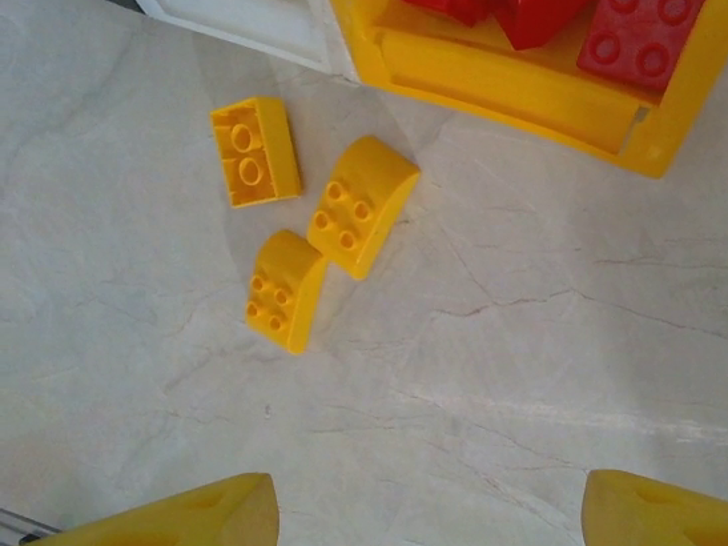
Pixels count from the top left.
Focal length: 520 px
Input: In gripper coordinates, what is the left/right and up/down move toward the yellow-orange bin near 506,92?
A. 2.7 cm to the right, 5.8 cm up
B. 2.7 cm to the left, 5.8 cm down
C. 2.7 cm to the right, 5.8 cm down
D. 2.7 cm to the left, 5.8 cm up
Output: A
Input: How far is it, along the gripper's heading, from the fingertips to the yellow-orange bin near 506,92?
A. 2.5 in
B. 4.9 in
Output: B
